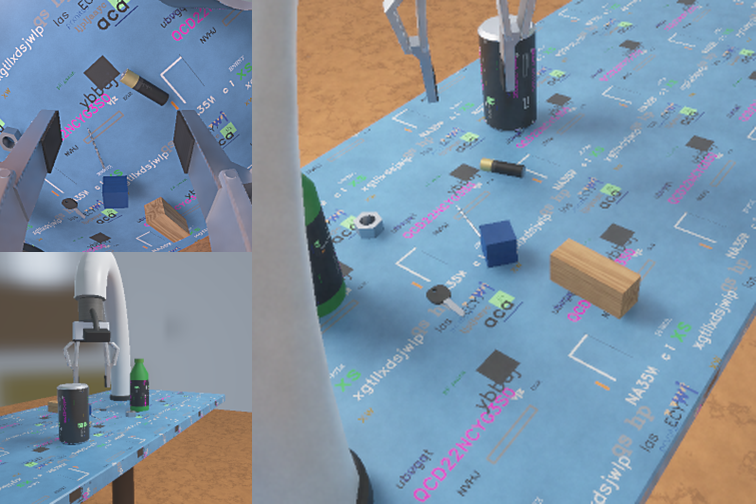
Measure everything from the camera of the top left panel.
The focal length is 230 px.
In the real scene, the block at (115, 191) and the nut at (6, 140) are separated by 14.0cm, point to point.
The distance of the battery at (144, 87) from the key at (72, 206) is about 19.9cm.
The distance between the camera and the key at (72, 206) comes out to 30.5cm.
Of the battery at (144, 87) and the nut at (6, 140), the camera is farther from the nut.
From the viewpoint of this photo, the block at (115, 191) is 25.7cm away.
